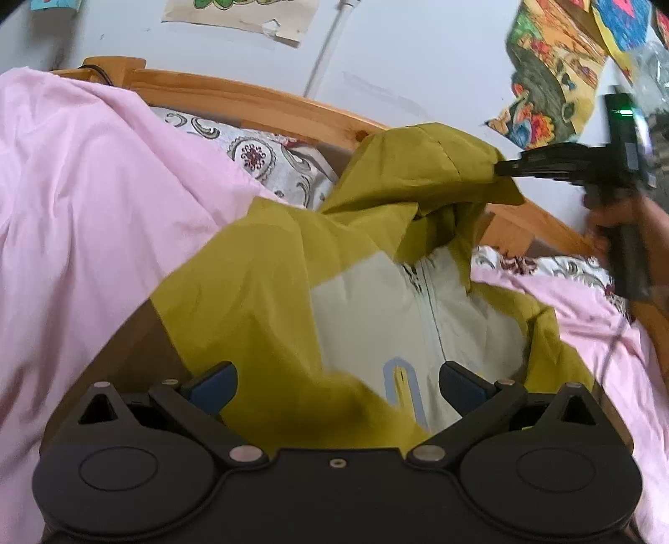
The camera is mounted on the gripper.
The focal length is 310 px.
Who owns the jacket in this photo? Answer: The photo can't show who owns the jacket.
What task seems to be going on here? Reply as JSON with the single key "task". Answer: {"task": "handling a hooded jacket on a bed with grippers, possibly to fold or arrange it"}
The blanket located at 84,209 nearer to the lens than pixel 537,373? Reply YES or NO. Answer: YES
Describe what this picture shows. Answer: A mustard-yellow, beige and brown hooded jacket lies on a bed with pink bedding and a wooden frame, while a hand-held black gripper on the right reaches to its hood and another black gripper is in the foreground.
